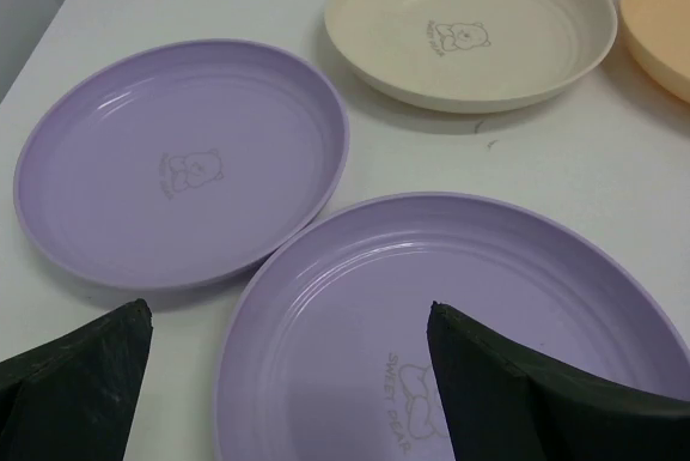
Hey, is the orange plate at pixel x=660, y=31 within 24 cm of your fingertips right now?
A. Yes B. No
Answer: B. No
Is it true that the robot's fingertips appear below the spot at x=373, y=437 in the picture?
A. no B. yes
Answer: A. no
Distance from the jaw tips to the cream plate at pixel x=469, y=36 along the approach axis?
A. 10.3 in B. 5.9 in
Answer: A. 10.3 in
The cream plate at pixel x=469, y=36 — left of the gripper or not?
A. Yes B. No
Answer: B. No
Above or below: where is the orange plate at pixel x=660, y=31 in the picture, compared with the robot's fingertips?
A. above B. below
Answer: A. above
